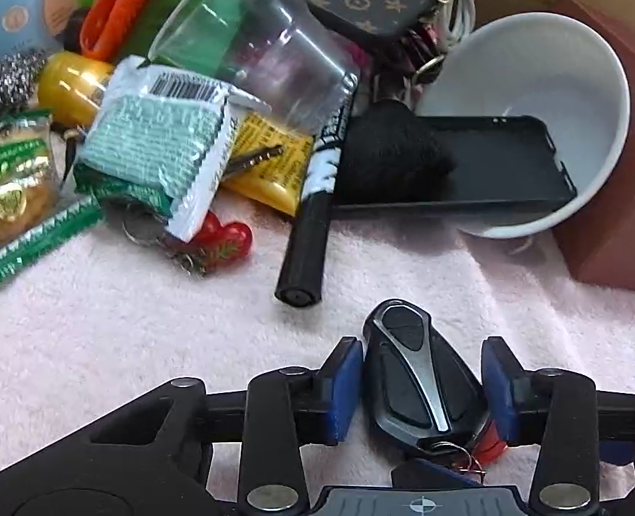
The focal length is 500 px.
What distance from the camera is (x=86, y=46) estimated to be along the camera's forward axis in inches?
8.98

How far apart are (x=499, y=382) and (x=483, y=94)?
0.629 ft

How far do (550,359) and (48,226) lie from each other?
212 millimetres

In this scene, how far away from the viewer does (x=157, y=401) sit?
0.094 meters

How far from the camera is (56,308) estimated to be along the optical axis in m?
0.159

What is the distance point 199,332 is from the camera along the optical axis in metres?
0.169

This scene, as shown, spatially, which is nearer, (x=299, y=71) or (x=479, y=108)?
(x=299, y=71)

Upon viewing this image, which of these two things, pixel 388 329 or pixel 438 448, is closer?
pixel 438 448

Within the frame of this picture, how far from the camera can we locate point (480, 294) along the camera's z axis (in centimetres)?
21.1

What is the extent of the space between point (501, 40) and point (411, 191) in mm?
102

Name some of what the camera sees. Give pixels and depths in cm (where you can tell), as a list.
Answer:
- green snack packet (160, 136): 17.5 cm
- black marker (313, 216): 19.0 cm
- black phone case (466, 166): 22.3 cm
- clear cup (260, 43)
- tipped white bowl (588, 99): 20.1 cm

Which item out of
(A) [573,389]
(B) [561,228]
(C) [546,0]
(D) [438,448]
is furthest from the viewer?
(C) [546,0]

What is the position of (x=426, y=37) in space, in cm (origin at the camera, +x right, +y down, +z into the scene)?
(5.1, -10.9, 22.3)

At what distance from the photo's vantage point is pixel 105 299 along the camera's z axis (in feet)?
0.550

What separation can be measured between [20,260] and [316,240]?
115 mm

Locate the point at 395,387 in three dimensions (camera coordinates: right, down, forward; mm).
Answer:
(21, 37, 138)

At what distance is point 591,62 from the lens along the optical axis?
7.56 inches

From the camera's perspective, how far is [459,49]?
0.792 feet
